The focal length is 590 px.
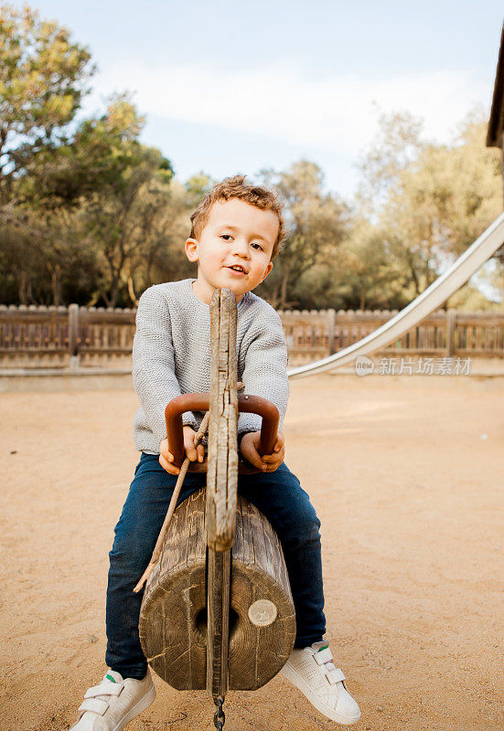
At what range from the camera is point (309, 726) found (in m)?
1.80

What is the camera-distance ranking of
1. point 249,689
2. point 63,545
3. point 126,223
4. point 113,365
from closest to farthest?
1. point 249,689
2. point 63,545
3. point 113,365
4. point 126,223

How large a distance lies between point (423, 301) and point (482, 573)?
103 inches

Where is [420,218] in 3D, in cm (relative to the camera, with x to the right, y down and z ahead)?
(676, -590, 2367)

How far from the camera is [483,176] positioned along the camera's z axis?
21.1 metres

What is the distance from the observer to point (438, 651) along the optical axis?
2273mm

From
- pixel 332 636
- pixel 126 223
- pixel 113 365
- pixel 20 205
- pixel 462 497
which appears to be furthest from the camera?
pixel 126 223

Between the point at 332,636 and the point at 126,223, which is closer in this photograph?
the point at 332,636

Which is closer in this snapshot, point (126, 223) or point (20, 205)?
point (20, 205)

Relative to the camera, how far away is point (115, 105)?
694 inches

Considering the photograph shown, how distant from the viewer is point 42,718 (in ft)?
5.94

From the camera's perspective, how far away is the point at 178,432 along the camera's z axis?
136 centimetres

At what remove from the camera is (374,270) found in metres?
26.5

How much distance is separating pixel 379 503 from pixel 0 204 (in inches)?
666

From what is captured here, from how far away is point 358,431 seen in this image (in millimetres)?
7227

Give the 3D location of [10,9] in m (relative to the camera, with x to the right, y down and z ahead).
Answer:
(-6.11, -9.02, 14.91)

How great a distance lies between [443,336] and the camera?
1362 cm

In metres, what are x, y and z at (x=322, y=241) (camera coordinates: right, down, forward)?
(3.13, -5.51, 26.22)

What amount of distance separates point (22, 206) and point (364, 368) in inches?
503

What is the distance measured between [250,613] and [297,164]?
90.0 ft

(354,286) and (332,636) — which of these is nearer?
(332,636)

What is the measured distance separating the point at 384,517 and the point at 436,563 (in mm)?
772

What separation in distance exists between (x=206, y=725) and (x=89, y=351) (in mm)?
11330
